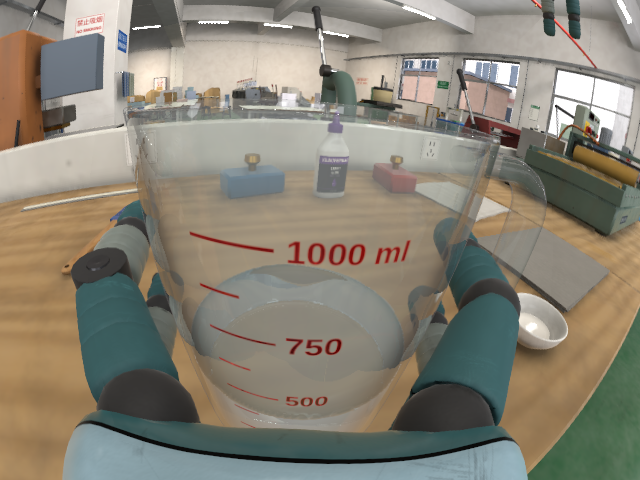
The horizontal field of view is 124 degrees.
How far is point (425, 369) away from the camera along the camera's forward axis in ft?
0.175

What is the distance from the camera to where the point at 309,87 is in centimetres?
1533.1

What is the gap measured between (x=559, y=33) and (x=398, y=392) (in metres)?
9.531

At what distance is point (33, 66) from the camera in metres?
0.445

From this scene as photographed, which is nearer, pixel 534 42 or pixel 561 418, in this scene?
pixel 561 418

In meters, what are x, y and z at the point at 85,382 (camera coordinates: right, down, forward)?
(-0.196, 0.119, 0.173)

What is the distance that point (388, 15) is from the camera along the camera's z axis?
30.441ft

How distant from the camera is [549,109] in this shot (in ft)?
18.917

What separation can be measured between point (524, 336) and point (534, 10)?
9.677m

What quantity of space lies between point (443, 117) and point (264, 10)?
27.741 feet

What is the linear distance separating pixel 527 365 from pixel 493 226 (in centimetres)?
39.8

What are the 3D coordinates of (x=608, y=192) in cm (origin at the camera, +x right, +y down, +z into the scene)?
(86.8, -14.3, 58.3)

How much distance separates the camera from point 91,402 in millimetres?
159

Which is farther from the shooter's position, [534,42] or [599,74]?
[534,42]

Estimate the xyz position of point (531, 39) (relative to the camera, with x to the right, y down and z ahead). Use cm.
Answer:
(599.5, -568.3, 551.4)

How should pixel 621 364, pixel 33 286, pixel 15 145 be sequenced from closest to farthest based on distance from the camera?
pixel 33 286, pixel 15 145, pixel 621 364

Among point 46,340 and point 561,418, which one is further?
point 46,340

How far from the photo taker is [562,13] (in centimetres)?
419.5

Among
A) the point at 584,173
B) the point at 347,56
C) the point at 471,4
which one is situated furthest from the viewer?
the point at 347,56

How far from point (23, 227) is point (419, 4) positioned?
9.632 m

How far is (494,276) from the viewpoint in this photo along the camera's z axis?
0.077 m

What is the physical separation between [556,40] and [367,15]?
767.7cm

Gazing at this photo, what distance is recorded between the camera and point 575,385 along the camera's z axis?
20.2 cm
